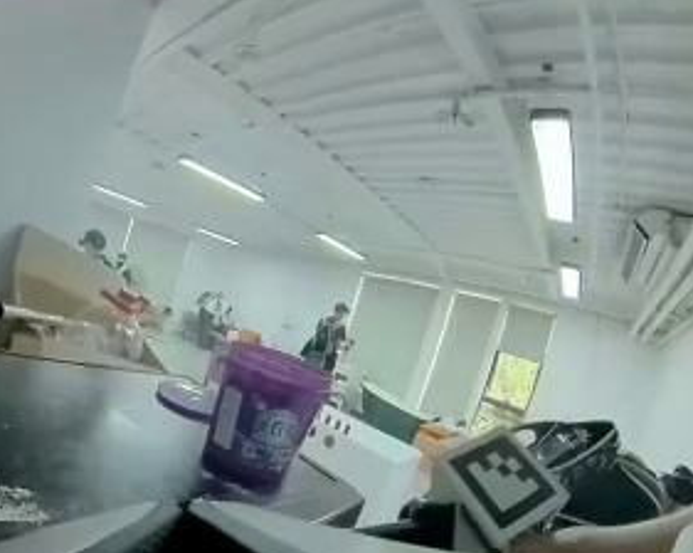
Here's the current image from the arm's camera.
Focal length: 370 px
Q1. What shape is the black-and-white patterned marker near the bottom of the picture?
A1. Square

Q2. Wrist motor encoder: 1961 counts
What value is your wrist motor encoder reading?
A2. My wrist motor encoder reads 1961 counts.

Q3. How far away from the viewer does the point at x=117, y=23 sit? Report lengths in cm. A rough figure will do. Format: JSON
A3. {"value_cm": 132}

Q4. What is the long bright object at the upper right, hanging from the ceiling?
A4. It is a ceiling light.

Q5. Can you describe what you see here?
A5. A purple plastic container stands on a dark tabletop in a bright white room, with a black-and-white marker and a dark bag to the right and some people in the background.

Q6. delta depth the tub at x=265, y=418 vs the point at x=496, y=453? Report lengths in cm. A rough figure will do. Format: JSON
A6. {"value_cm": 22}

